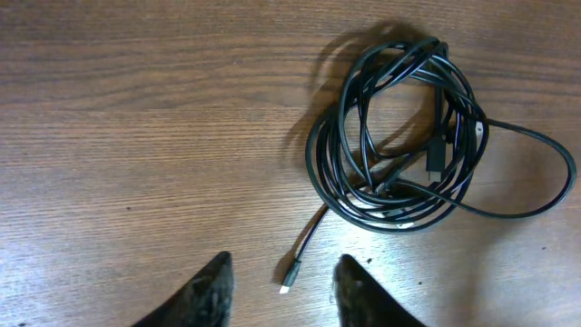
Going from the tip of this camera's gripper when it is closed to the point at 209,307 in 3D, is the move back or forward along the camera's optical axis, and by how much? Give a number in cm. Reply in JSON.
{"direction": "back", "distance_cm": 2.9}

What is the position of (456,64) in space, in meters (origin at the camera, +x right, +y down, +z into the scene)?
(0.121, -0.073, 0.214)

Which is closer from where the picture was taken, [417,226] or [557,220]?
[417,226]

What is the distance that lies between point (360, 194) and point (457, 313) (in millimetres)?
194

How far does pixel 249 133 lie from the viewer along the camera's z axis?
190mm

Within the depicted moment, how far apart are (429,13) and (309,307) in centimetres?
23.8

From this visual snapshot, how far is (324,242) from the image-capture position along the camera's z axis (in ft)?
0.747

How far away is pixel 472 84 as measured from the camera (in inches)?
8.75

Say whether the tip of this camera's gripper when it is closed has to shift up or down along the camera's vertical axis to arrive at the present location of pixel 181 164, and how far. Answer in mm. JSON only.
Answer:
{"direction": "up", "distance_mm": 33}

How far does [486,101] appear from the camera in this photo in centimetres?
23.0

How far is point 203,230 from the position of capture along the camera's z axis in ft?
0.655

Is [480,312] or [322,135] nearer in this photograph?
[322,135]

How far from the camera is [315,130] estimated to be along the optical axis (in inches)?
7.65

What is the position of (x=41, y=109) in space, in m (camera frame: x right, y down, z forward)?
(-0.135, -0.030, 0.158)

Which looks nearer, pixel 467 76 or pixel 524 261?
pixel 467 76

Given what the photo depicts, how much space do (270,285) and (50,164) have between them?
16.4 centimetres

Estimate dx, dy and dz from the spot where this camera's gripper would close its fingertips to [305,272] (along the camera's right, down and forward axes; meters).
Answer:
(0.012, 0.051, 0.135)

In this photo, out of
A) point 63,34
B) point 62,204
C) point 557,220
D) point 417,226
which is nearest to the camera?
point 63,34

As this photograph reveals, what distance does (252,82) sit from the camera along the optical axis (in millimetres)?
182

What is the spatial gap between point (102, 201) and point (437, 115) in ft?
0.770

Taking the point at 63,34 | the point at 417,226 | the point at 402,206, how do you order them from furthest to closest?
the point at 417,226, the point at 402,206, the point at 63,34

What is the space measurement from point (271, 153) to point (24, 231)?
0.154 metres

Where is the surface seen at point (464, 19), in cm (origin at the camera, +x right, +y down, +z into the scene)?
(12.3, -10.2, 20.7)

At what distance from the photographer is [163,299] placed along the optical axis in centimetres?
20.7

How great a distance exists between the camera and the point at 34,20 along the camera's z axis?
0.483 ft

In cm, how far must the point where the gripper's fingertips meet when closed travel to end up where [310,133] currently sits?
11.3
